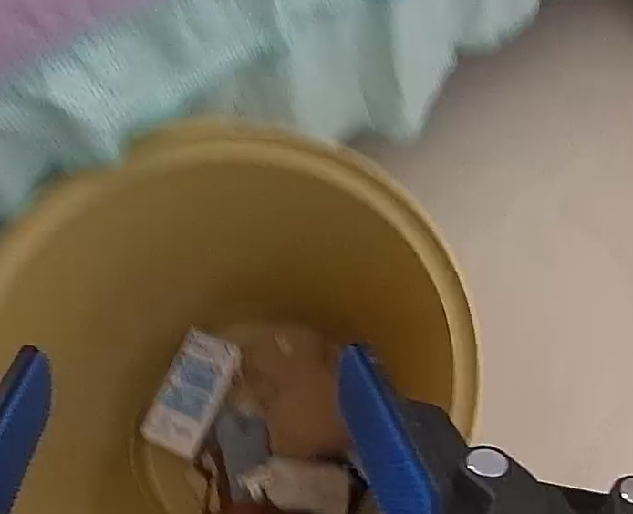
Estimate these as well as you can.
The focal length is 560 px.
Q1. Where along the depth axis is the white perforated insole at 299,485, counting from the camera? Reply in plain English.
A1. The depth of the white perforated insole at 299,485 is 430 mm.

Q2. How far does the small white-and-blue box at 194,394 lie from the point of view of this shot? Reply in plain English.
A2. The small white-and-blue box at 194,394 appears at a camera distance of 483 mm.

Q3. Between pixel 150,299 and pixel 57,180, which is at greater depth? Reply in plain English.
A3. Ranking pixel 150,299 and pixel 57,180 by depth, the farther comes out as pixel 150,299.

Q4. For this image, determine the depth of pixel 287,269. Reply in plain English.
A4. In this image, the depth of pixel 287,269 is roughly 431 mm.

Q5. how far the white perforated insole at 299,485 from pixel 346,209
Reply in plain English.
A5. The vector from the white perforated insole at 299,485 to pixel 346,209 has a length of 239 mm.

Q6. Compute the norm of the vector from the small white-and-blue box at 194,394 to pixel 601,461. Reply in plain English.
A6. A string stretched from the small white-and-blue box at 194,394 to pixel 601,461 would measure 399 mm.

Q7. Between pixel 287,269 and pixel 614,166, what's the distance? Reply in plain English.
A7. The distance of pixel 287,269 from pixel 614,166 is about 438 mm.

